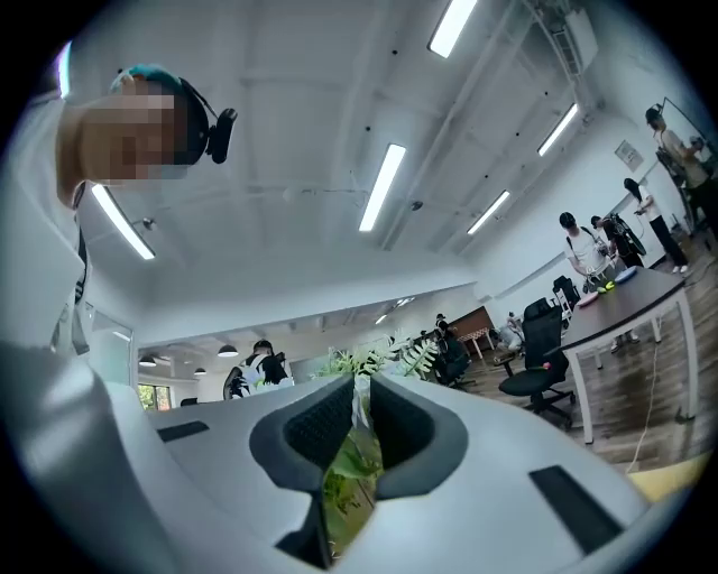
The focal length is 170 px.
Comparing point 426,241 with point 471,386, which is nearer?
point 471,386

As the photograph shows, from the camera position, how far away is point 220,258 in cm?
304.0

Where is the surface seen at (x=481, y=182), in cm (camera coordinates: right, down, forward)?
(278.5, -251.0, 308.3)

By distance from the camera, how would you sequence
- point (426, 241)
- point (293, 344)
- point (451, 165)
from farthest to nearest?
point (293, 344)
point (426, 241)
point (451, 165)

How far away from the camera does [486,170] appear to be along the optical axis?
2.815 m

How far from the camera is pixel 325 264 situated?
3.713 meters

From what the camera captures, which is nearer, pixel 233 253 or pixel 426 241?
pixel 233 253

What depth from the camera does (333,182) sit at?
266.8cm

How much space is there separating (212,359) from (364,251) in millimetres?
7847

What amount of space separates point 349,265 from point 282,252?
154.3cm

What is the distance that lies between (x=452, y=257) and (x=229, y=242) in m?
6.276

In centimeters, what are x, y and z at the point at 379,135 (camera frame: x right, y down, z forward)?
(27.6, -241.8, 210.6)

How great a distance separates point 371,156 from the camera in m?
2.402

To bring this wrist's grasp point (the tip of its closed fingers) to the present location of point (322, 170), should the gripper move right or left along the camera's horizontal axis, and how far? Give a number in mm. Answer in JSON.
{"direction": "left", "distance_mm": 649}

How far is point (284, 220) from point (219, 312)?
216.5cm

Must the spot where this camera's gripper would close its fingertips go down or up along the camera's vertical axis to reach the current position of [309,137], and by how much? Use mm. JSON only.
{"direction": "up", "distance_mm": 2273}

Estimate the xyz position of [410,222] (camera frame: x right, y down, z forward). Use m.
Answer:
(1.165, -1.637, 3.891)

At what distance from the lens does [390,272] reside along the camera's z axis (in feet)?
13.543

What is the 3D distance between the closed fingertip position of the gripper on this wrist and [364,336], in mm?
6596

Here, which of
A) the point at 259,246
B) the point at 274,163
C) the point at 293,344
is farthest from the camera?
the point at 293,344

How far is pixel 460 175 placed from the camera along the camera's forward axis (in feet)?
9.517

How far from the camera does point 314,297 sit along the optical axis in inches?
128.31

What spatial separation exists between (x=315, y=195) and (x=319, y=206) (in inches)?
10.33

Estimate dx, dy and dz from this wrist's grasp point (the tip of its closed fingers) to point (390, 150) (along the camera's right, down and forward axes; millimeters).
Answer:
(326, -1592, 1452)

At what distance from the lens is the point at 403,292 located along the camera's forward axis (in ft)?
12.962

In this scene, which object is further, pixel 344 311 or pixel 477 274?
pixel 477 274

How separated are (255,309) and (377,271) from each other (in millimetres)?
2743
